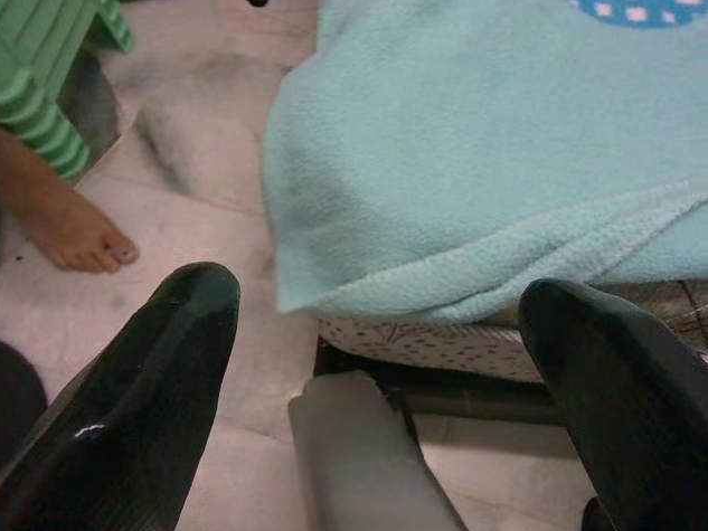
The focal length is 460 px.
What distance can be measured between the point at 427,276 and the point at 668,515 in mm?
161

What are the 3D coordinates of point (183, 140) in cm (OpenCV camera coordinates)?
(-28.7, -21.2, 77.0)

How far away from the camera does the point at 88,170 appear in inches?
28.93

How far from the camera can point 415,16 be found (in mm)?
269

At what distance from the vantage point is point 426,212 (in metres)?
0.22

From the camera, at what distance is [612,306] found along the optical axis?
7.8cm

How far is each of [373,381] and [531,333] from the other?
0.24m

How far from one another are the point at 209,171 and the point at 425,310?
616 mm

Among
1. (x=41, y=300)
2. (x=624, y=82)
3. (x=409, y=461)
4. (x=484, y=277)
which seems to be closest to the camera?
(x=484, y=277)

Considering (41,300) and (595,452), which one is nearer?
(595,452)

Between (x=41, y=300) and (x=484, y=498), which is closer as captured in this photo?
(x=484, y=498)

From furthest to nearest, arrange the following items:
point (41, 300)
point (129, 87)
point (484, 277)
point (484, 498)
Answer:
point (129, 87) > point (41, 300) > point (484, 498) > point (484, 277)

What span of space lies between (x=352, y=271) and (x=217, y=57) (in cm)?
77.2

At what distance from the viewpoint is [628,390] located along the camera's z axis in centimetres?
6.7

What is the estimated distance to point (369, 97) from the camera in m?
0.24

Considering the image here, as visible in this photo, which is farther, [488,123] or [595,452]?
[488,123]

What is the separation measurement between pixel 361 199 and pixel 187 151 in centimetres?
62.7

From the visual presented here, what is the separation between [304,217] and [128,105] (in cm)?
70.7

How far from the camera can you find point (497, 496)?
0.57 m

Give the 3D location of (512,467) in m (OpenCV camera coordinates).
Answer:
(0.206, 0.262, 0.587)

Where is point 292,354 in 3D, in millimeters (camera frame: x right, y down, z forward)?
(-85, 125, 639)

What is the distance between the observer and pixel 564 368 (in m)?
0.09

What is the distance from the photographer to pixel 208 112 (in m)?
0.80
